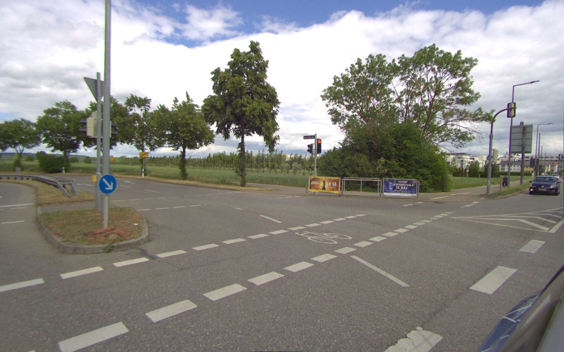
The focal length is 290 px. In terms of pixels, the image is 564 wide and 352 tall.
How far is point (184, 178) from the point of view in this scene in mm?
30957

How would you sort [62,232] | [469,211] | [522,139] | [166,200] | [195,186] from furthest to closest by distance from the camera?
[522,139], [195,186], [166,200], [469,211], [62,232]

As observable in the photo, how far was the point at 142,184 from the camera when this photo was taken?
85.1 ft

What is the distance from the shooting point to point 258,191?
1858cm

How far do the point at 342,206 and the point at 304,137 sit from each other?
7003 millimetres

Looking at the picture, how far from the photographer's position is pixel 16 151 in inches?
2004

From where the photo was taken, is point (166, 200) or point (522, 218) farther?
point (166, 200)

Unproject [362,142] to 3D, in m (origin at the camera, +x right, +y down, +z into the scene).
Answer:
(6.79, -2.36, 23.43)

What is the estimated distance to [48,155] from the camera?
47824mm

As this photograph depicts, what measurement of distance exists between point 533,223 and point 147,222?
1117cm

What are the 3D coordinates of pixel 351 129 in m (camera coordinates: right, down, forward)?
(6.20, -3.53, 24.68)

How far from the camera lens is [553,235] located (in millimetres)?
6975

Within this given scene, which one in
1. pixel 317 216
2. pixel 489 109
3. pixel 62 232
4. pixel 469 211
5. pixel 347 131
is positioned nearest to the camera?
pixel 62 232

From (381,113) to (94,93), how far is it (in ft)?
74.7

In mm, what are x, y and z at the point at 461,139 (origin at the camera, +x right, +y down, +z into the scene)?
(19332, -3384, 30696)

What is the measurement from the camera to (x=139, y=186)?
78.6 ft

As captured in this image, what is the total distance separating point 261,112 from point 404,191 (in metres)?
11.0

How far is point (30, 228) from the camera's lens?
7462 millimetres

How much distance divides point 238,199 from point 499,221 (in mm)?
10311

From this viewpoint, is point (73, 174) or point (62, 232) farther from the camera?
point (73, 174)

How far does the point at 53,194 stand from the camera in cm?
1544

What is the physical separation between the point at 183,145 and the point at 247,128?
31.6 feet

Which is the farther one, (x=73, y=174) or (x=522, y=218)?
(x=73, y=174)
